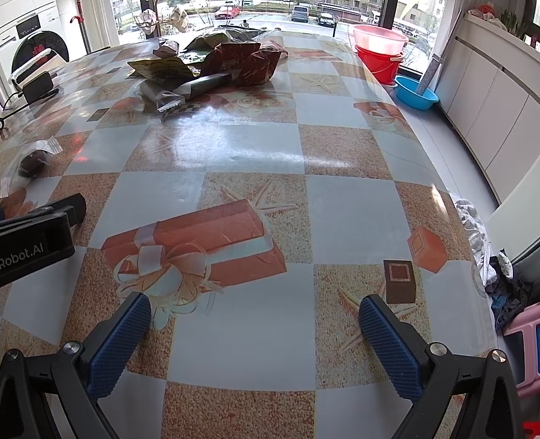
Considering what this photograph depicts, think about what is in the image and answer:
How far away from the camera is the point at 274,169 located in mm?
167

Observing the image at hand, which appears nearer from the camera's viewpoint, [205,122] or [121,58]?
[205,122]

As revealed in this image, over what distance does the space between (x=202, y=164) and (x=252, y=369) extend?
0.132m

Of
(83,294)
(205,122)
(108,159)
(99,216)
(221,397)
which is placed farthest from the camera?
(205,122)

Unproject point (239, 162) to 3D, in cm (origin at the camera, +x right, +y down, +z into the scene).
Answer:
(-2.1, -3.9, 17.0)

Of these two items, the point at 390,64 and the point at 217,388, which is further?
the point at 390,64

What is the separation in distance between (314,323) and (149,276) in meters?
0.086

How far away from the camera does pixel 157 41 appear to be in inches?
16.08

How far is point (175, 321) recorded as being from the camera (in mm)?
105

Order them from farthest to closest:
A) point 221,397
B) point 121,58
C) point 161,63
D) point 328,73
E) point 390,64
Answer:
point 390,64 → point 121,58 → point 328,73 → point 161,63 → point 221,397

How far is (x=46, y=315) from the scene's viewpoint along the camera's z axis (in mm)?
94

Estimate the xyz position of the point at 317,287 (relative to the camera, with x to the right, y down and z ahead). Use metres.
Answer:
(0.024, 0.033, 0.120)

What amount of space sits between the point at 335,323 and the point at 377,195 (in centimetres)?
9.1

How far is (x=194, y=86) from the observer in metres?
0.222

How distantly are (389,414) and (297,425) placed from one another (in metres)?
0.044

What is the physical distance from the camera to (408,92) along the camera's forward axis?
132.3cm

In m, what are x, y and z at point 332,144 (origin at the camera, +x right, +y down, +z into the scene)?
(0.050, -0.059, 0.188)

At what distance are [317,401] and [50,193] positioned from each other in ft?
0.758

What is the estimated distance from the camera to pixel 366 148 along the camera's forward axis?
189 mm

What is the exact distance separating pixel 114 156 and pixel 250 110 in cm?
12.5

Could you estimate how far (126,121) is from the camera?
204 millimetres

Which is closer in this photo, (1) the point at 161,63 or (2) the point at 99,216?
(2) the point at 99,216

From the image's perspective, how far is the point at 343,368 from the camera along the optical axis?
0.096m
